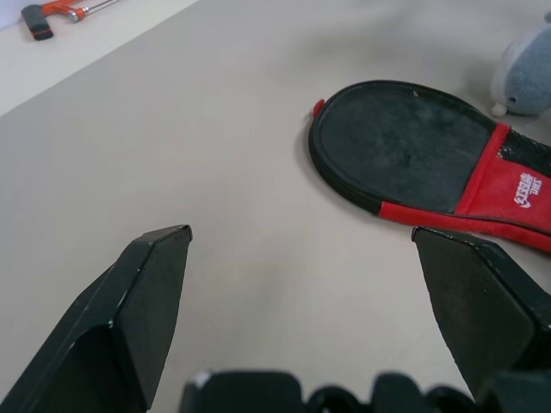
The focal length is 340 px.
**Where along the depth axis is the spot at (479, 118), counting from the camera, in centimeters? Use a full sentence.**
Relative to the camera, the spot at (479, 118) sits at a depth of 32.9 cm.

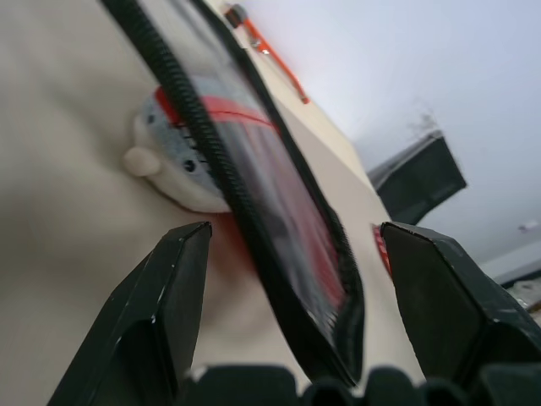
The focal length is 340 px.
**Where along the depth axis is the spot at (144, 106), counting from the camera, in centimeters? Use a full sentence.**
Relative to the camera, the spot at (144, 106) sits at a depth of 15.8 cm.

